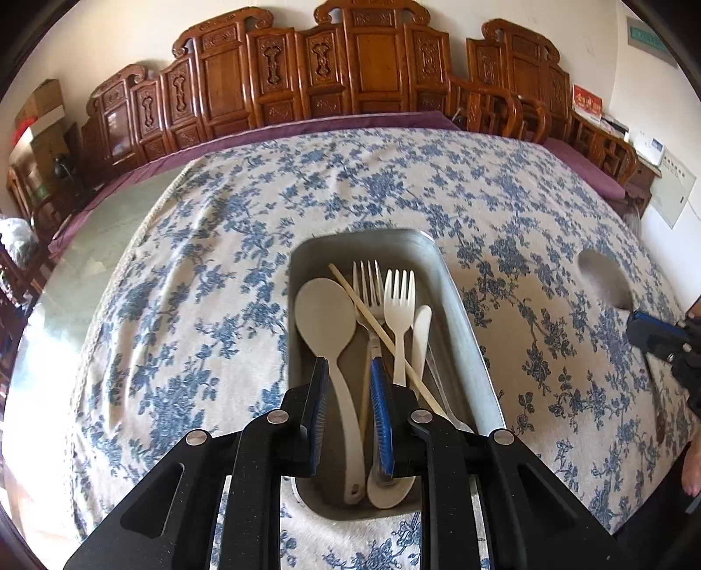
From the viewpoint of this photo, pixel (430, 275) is 9.2 in away.
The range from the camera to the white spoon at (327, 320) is 8.4 in.
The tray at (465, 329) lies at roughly 6.8 in from the camera.
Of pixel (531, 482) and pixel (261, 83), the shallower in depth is pixel (531, 482).
